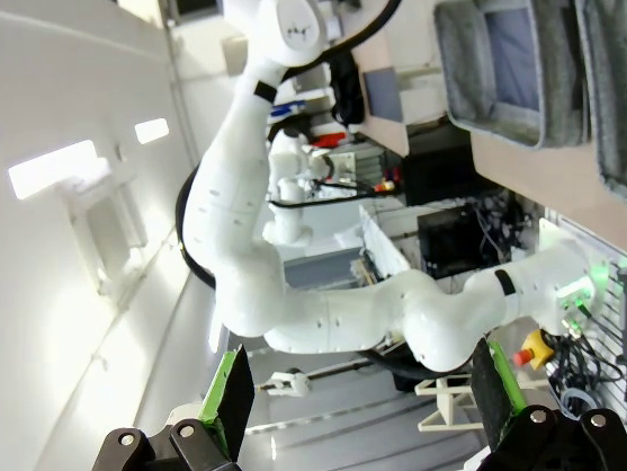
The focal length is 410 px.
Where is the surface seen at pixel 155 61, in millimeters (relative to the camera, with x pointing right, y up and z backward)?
(-2035, 2249, -4749)

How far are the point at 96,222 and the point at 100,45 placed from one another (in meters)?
1.787

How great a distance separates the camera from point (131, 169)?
11.026ft

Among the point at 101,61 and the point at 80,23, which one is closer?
the point at 80,23

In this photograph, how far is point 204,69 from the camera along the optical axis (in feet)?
18.090

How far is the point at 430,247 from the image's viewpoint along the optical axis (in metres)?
2.597

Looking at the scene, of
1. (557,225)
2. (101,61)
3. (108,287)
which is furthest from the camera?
(101,61)

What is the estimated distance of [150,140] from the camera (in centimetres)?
403.7

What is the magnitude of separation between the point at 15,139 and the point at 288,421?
311.1 centimetres

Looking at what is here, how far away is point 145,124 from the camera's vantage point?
398.8cm

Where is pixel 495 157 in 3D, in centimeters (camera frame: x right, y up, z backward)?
(34.5, 15.1, -72.4)

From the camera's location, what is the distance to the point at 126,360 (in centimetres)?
237.0

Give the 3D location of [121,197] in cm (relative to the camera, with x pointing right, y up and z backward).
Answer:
(-151.5, 30.4, -300.9)

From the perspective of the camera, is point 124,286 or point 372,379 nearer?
point 124,286

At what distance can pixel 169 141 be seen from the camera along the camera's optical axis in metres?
4.707

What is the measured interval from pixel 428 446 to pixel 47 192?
331.3cm

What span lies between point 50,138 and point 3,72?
54.5cm

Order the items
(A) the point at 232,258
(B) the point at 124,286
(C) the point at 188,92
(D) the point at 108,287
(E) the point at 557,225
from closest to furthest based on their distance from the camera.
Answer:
(A) the point at 232,258 < (E) the point at 557,225 < (D) the point at 108,287 < (B) the point at 124,286 < (C) the point at 188,92

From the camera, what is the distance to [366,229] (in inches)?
100.90

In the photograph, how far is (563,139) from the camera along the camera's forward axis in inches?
17.16

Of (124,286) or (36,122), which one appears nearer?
(36,122)

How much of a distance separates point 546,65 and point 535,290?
0.439 m

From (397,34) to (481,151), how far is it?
1.139 m
